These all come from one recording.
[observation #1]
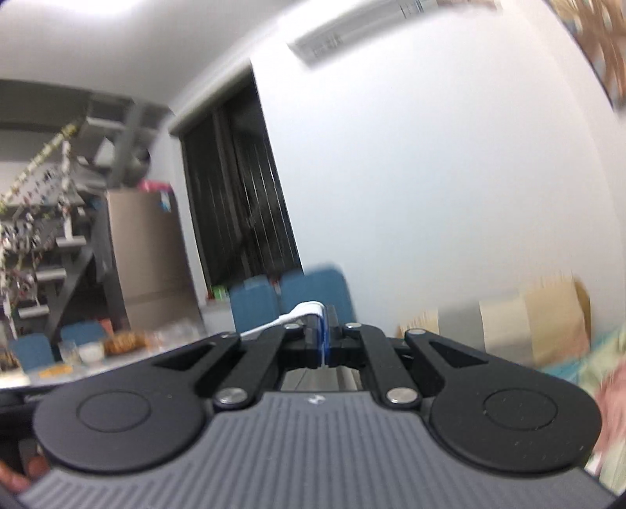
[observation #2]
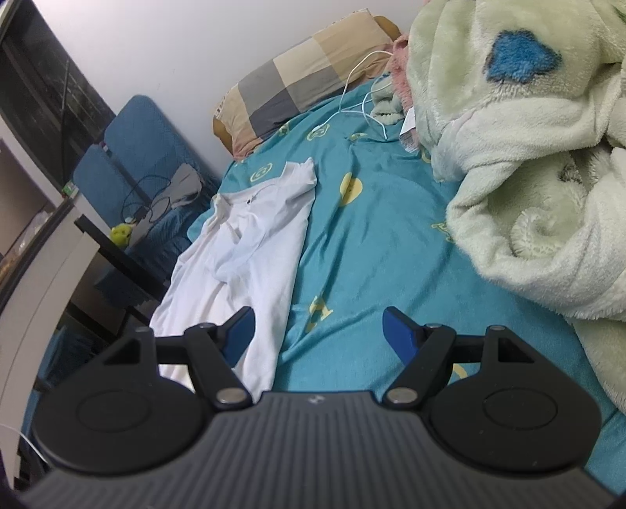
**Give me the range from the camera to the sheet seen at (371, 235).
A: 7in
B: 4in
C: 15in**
C

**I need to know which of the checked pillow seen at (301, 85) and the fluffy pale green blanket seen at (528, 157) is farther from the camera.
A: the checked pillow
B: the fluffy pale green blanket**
A

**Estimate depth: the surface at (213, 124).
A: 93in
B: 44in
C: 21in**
B

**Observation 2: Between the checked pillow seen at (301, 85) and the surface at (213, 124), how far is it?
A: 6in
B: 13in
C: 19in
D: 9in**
C

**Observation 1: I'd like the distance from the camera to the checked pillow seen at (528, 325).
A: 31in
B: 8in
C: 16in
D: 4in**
A

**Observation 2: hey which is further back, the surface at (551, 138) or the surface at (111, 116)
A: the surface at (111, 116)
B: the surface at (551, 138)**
A

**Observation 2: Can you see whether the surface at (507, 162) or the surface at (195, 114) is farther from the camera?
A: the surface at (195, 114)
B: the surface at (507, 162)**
A

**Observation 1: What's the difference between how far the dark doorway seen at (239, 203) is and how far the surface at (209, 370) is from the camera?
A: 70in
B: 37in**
A

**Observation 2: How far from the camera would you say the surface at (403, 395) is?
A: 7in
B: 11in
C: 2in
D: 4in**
C

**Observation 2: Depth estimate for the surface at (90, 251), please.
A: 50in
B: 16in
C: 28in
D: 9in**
C

